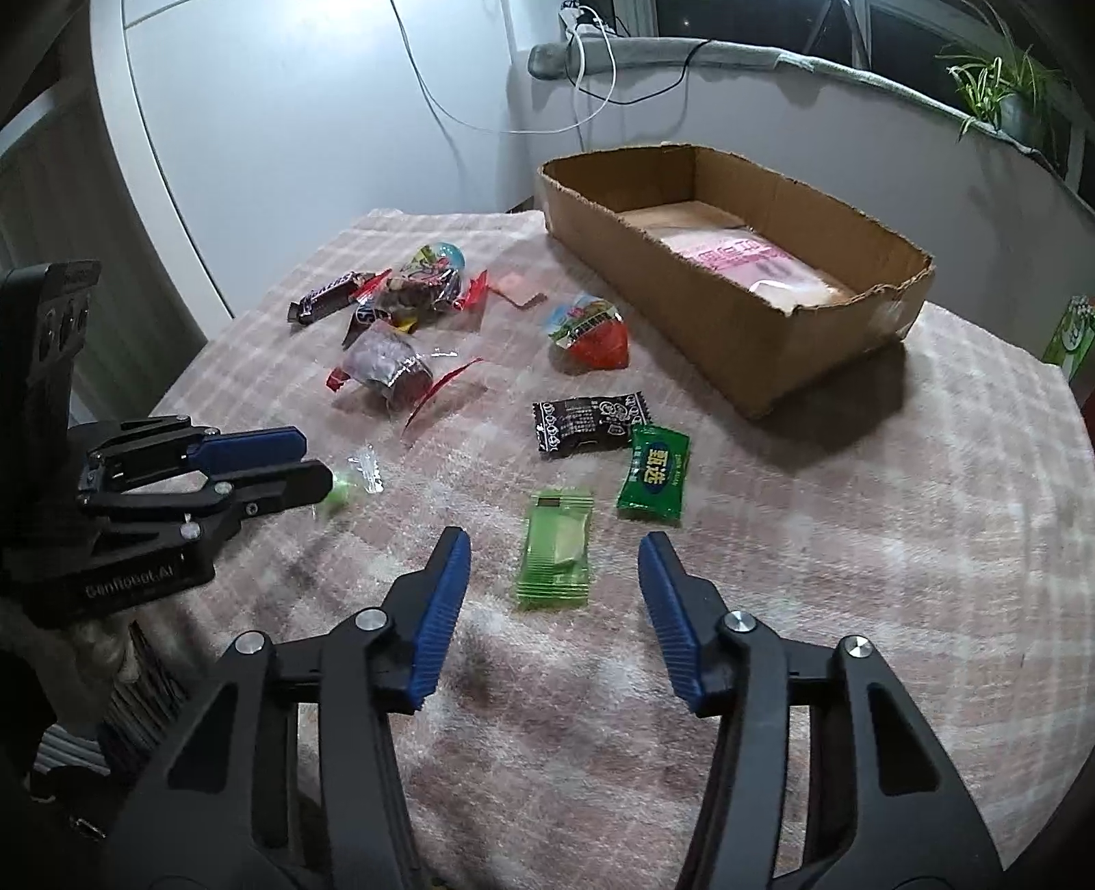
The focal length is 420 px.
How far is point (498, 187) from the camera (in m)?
0.672
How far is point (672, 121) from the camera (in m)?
0.530
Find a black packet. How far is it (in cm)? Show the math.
Pixel: (587, 422)
Opposite edges: (535, 431), (649, 416)
Span in pixels = sqrt((649 - 535)^2 + (431 - 416)^2) = 115 px
True span ≈ 5.1 cm
Distance = focal length * true span / span in pixels = 420 * 5.1 / 115 = 18.6 cm
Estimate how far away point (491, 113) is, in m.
0.568
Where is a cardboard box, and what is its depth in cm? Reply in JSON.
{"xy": [736, 328], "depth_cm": 15.7}
